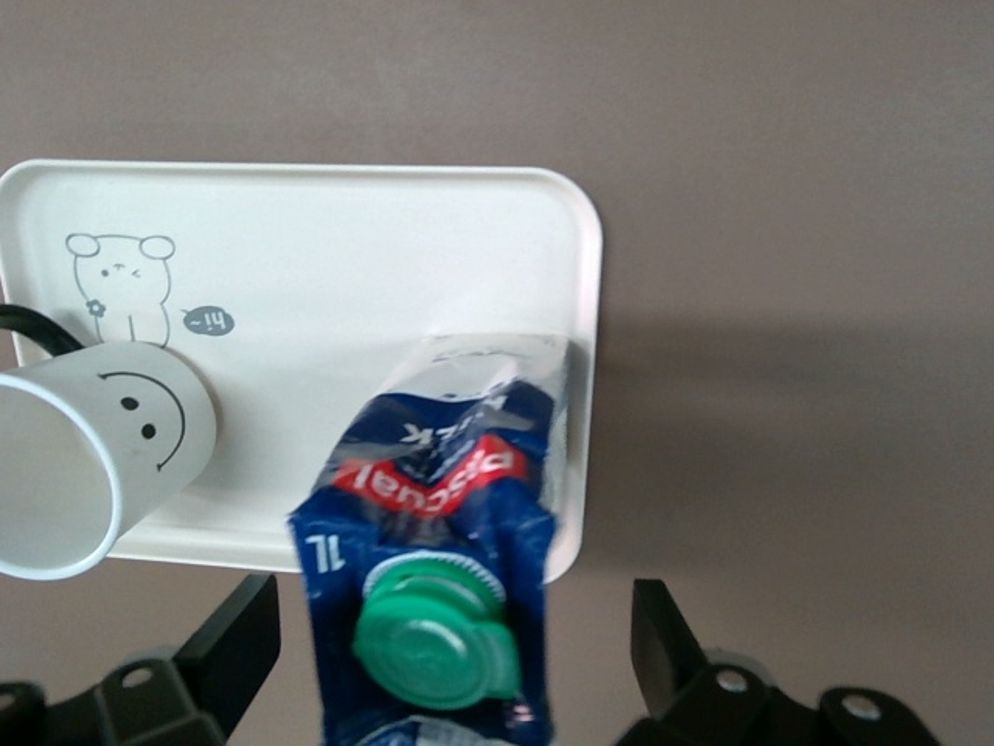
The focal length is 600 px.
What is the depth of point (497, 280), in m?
0.297
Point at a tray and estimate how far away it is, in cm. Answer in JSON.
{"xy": [465, 232], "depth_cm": 29.3}
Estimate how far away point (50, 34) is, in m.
0.290
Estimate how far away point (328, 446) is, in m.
0.330
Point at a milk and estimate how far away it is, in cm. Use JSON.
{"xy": [443, 538], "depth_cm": 13.3}
